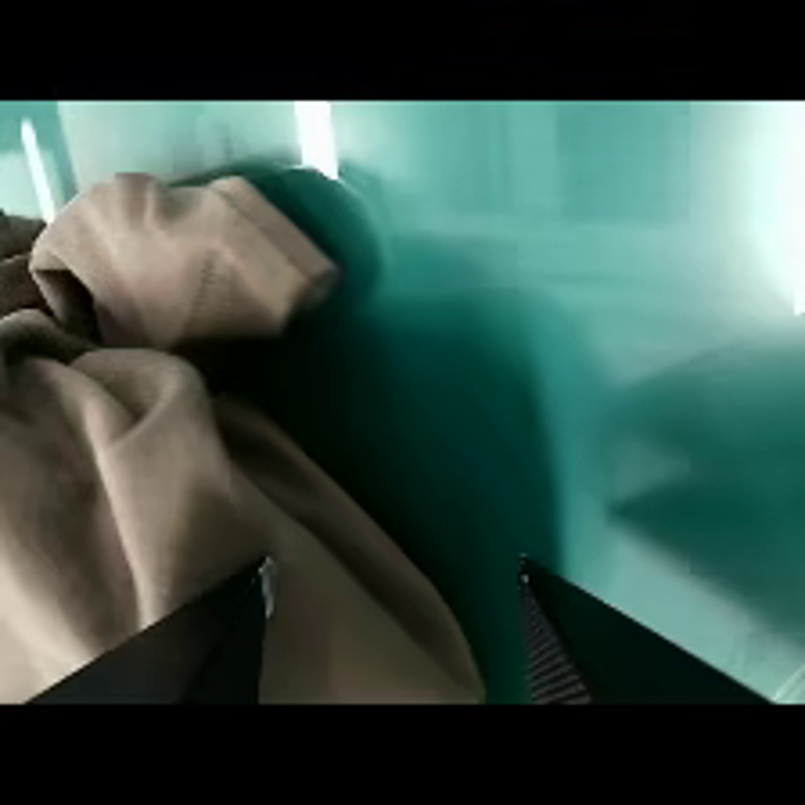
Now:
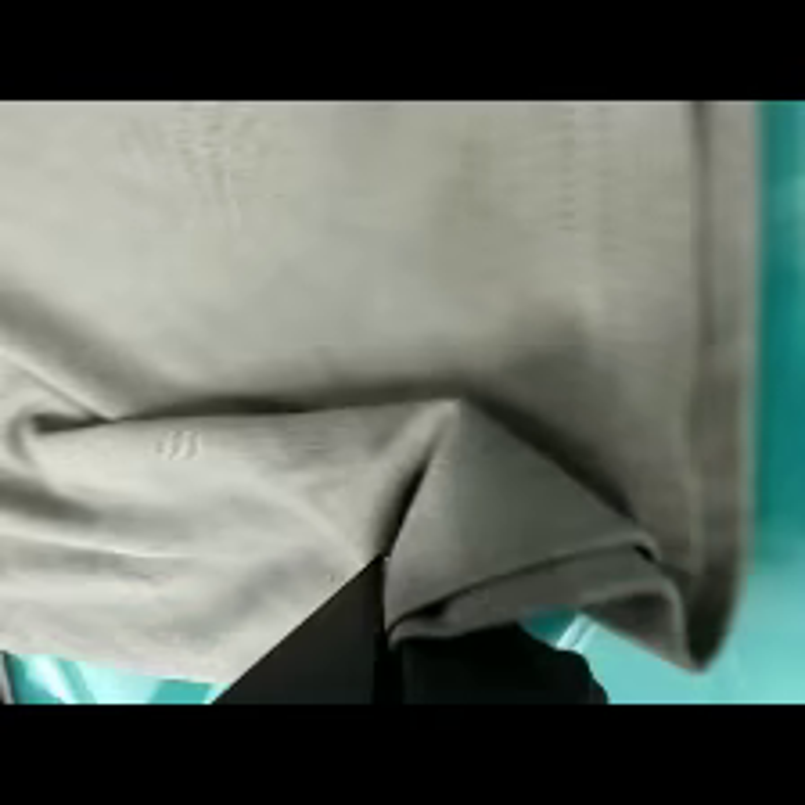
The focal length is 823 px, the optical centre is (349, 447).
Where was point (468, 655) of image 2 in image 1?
on the gripper
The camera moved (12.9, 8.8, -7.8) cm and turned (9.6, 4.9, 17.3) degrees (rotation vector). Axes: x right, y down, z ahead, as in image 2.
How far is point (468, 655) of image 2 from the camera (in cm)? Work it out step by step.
Match in image 1: it moves with the camera, so can't triangulate
Estimated depth ≈ 11.7 cm
